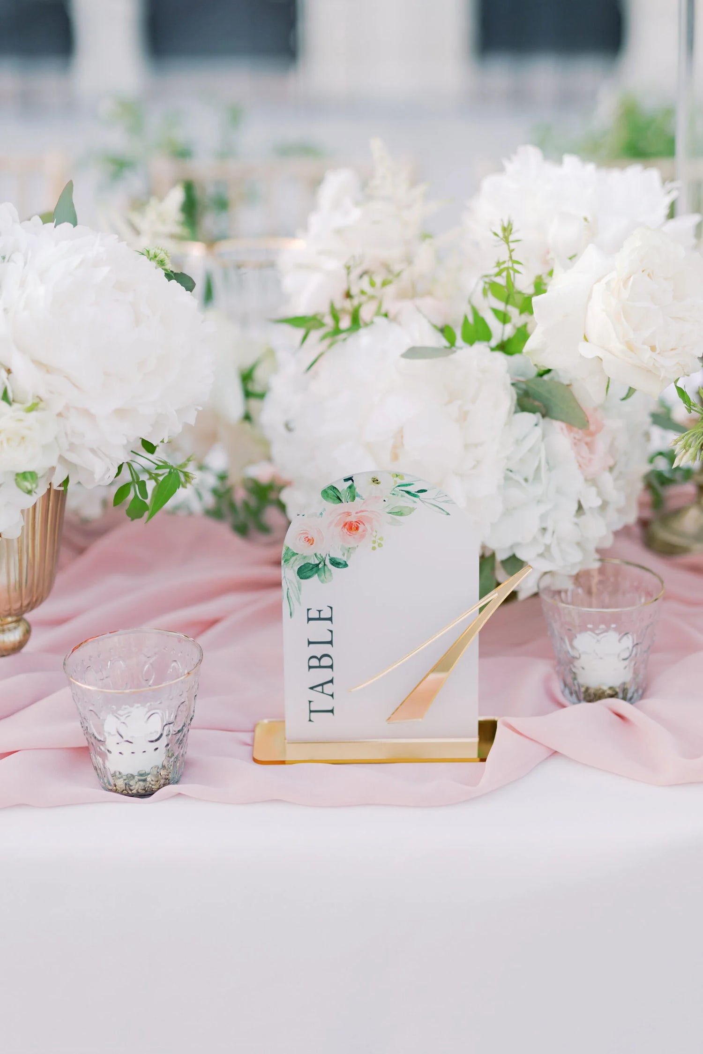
Tell me how far into the scene the white arched table number sign sits, measured from the camera.
A. 349 mm
B. 723 mm
B
Distance of the white arched table number sign located at (380, 628) relative to the gold metal stand located at (370, 747)?
A. 32 mm
B. 132 mm
C. 65 mm
D. 16 mm
C
So how far away from us is the white peony flower located at (392, 418) in this picture?
A. 762 mm
B. 414 mm
C. 1405 mm
A
Tell me the distance from the viewpoint to the glass votive candle holder located at (135, 705).
A. 150 mm
B. 413 mm
C. 685 mm
D. 248 mm
C
What is the direct line distance between the white peony flower located at (392, 418) and the green foliage sprig located at (346, 311)?
A. 247 mm
B. 77 mm
C. 441 mm
D. 138 mm
D
Relative to the camera, is the gold metal stand located at (370, 747) nearer than the green foliage sprig located at (346, 311)?
A. Yes
B. No
A
how far is the glass votive candle holder located at (135, 705) from the white candle in votive located at (134, 741) in real life
Measure in millimeters. No need to be exact.
19 mm
